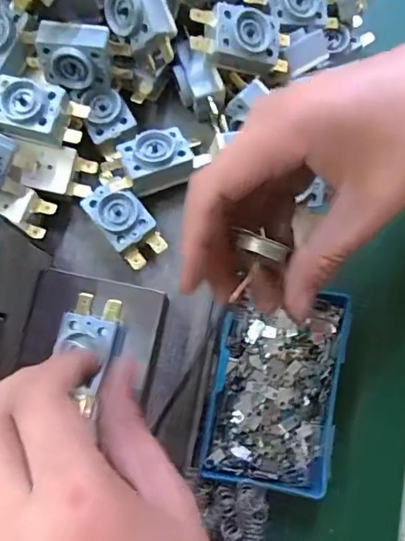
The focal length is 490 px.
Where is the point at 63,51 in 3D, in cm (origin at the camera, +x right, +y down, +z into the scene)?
(-7.3, -11.5, 26.3)

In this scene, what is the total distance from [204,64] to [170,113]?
0.121ft

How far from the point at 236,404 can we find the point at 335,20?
247 mm

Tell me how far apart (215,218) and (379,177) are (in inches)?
2.52

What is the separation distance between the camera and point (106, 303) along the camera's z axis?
25.6 centimetres

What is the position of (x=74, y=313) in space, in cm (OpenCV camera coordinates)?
(-6.5, 2.2, 24.9)

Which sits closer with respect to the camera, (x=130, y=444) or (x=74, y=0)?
(x=130, y=444)

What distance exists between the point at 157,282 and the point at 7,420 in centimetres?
13.2

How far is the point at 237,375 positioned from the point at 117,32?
203mm

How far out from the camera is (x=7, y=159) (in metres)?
0.257

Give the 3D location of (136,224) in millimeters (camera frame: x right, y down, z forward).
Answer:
(-36, -25, 270)

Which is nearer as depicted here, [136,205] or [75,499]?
[75,499]

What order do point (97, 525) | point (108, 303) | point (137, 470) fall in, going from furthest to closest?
point (108, 303)
point (137, 470)
point (97, 525)

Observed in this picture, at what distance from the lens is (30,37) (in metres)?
0.273

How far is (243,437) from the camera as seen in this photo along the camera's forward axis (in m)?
0.283

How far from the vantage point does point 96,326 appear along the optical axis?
0.806 feet

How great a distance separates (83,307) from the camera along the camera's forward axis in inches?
10.08

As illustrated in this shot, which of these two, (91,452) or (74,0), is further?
(74,0)

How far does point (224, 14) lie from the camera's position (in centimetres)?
26.7

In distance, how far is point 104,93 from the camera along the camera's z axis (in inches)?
11.20

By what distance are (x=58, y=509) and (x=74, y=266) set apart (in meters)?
0.163

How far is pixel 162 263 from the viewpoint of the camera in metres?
0.283

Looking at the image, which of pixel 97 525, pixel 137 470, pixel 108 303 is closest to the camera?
pixel 97 525
